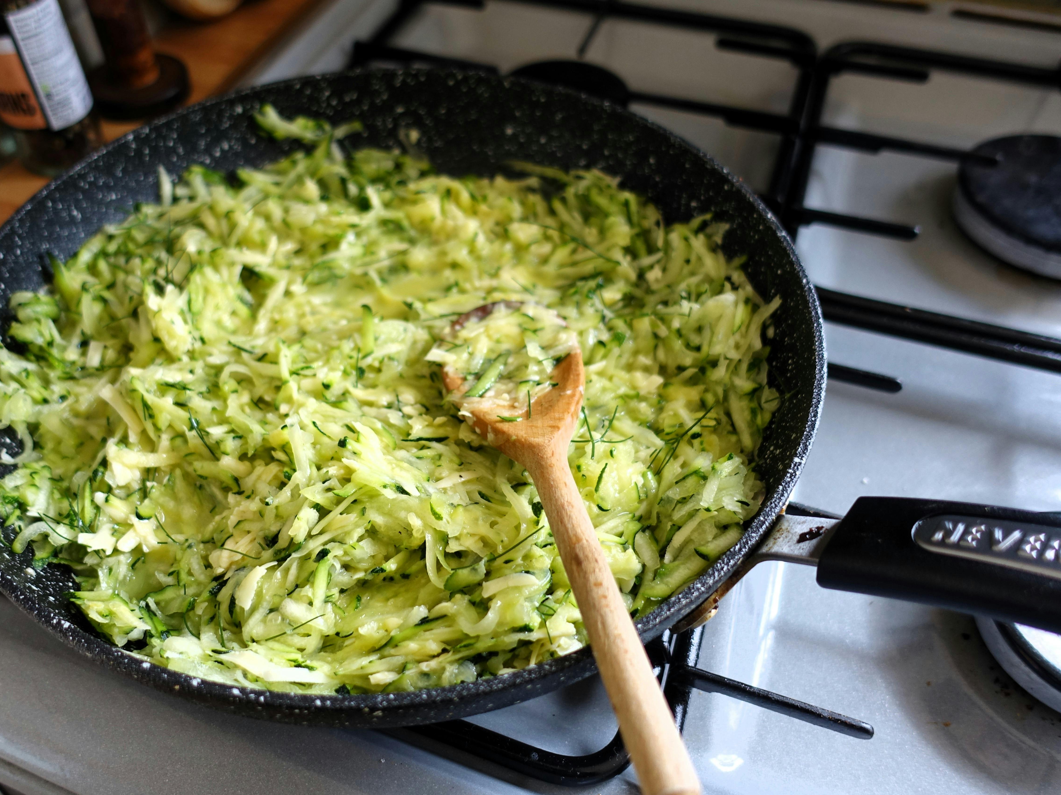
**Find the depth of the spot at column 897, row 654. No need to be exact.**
36 centimetres.

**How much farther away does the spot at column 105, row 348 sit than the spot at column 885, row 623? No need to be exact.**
8 centimetres.

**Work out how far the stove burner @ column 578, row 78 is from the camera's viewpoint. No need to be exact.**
55 centimetres.

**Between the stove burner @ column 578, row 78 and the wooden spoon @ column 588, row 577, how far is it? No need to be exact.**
33 centimetres.

